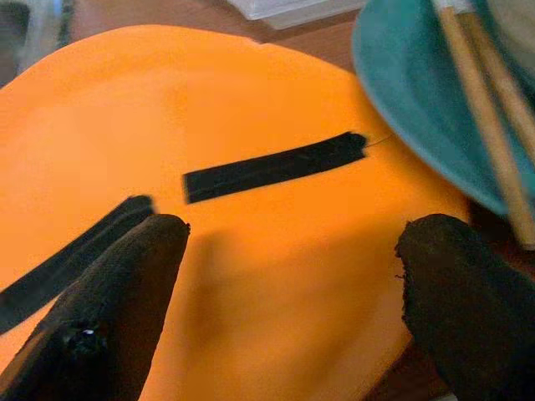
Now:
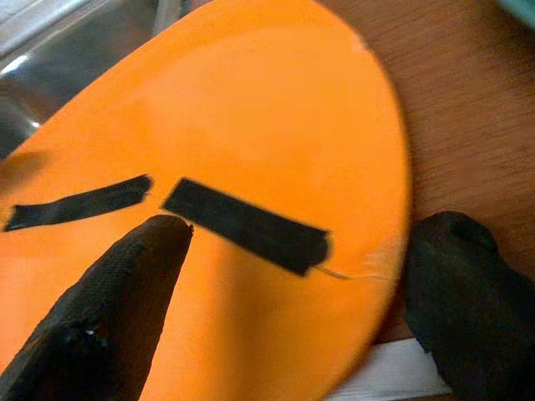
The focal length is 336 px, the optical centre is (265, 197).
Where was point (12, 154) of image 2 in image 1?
out of view
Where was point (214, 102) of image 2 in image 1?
[127, 167]
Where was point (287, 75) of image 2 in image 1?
[214, 150]
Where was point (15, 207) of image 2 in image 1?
out of view
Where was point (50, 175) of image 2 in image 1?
out of view
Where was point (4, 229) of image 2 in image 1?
out of view
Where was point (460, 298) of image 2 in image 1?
on the gripper
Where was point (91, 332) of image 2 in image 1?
on the gripper
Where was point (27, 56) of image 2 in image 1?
out of view
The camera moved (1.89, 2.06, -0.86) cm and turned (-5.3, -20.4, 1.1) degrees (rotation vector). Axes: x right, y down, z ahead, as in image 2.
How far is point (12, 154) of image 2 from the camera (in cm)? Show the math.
Same point in image 1: out of view, so can't triangulate
Estimated depth ≈ 24.6 cm
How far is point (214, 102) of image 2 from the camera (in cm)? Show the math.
Same point in image 1: (127, 167)
Lens distortion: small
Without the rotation = (127, 167) rotated by (5.3, 20.4, -1.1) degrees = (252, 140)
Shift in x = 252 - 214 = 38 px
Pixels from centre = 252 - 265 = -13 px
Depth = (focal length * move right - pixels from centre * move ahead) / shift = (336 * 1.89 - (-13) * (-0.86)) / 38 = (635.04 - 11.18) / 38 = 623.86 / 38 = 16.4 cm
